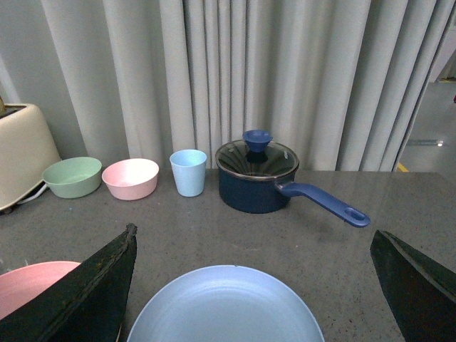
Question: In this picture, the pink plate located at (21, 284) is left of the gripper or right? Use a full sentence.
Answer: To line up with the pink plate located at (21, 284), the gripper must shift left.

Question: Could you work out the full three-part move from my fingertips to the pale round shallow plate located at (224, 303)? Use a full sentence.
Answer: In the tool frame, the pale round shallow plate located at (224, 303) is offset from the fingertips by 1.4 cm to the left, 26.9 cm down and 16.6 cm forward.

Question: What's the approach distance from the fingertips to the pink plate located at (21, 284)? Use a full sentence.
Answer: In the pointing direction, the distance still to close between the jaws and the pink plate located at (21, 284) is 17.4 cm.

Question: vertical gripper-frame offset to the pink plate located at (21, 284)? Use a full sentence.
Answer: According to the wrist camera, the pink plate located at (21, 284) sits relative to the claw's center line at 24.6 cm down.

